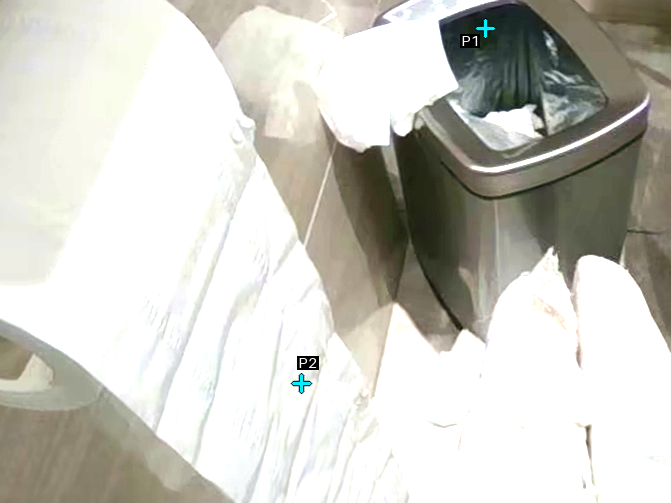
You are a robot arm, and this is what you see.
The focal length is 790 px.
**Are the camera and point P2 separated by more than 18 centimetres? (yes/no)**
Yes.

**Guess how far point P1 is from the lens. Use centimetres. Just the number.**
74.9

